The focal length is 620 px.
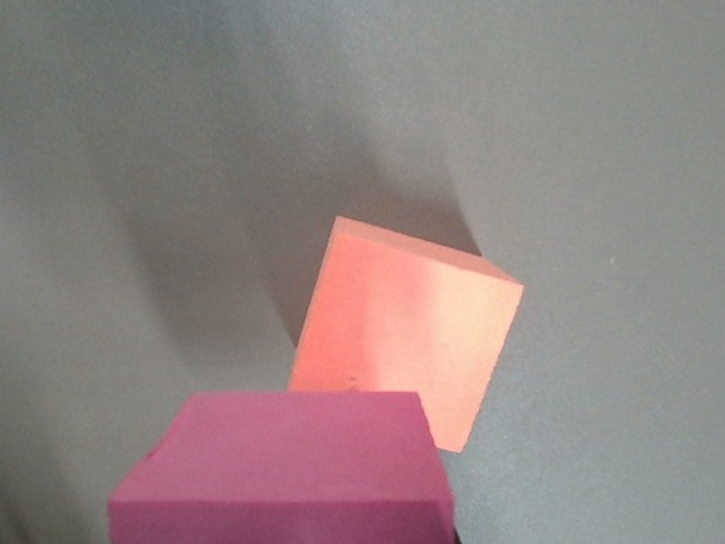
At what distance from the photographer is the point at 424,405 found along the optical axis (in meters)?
0.200

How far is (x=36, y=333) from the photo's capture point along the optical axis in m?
0.249

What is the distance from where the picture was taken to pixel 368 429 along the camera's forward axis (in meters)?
0.134

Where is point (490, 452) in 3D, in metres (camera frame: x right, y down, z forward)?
(0.056, 0.079, 0.269)

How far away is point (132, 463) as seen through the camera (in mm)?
262

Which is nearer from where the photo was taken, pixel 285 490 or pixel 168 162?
pixel 285 490

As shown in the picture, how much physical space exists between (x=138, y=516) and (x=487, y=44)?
20.5cm

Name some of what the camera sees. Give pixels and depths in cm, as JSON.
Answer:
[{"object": "orange block", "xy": [404, 351], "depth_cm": 19.6}, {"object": "deep pink block", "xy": [282, 538], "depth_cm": 10.4}]

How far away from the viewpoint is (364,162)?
0.244 m

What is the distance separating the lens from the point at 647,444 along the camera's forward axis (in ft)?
0.891

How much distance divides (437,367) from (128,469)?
15.2 centimetres

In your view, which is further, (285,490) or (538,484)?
(538,484)

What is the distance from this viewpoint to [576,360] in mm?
263

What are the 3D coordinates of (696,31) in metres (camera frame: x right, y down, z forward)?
(0.126, -0.090, 0.242)

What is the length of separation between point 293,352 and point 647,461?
0.164 metres

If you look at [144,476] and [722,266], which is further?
[722,266]

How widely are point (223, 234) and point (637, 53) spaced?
0.568ft

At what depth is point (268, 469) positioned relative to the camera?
0.376 ft
